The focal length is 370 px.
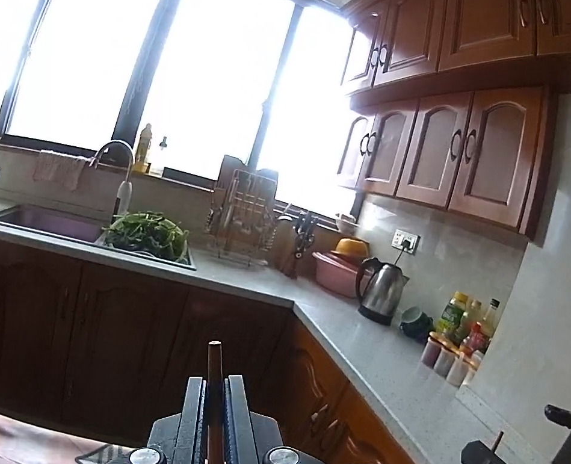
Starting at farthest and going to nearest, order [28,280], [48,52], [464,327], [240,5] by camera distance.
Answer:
[240,5] > [48,52] > [464,327] > [28,280]

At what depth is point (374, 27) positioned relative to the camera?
153.4 centimetres

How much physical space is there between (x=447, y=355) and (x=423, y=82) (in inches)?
35.47

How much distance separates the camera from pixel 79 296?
3.394 ft

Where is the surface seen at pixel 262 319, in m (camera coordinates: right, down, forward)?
(-0.077, 0.293, 1.232)

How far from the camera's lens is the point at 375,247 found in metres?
1.860

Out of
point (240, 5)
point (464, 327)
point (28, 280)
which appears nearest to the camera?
point (28, 280)

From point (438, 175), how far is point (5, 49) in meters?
2.071

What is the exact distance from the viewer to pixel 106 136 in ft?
5.442

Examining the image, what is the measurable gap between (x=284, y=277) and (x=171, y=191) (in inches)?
24.69

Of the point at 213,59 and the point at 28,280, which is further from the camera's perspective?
the point at 213,59

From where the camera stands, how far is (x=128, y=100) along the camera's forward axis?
164.8 cm

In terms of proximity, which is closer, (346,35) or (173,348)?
(173,348)

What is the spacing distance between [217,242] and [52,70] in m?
1.251

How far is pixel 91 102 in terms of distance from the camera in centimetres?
160.6

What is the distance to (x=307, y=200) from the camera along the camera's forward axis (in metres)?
2.019

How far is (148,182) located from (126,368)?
817 mm

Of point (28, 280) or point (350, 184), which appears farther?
point (350, 184)

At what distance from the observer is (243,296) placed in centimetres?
120.0

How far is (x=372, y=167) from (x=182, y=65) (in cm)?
105.3

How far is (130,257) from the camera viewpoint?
1.111 metres

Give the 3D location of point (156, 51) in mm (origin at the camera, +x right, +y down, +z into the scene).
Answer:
(-595, -943, 1657)

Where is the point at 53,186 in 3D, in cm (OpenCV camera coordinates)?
(-100.4, -23.9, 140.9)
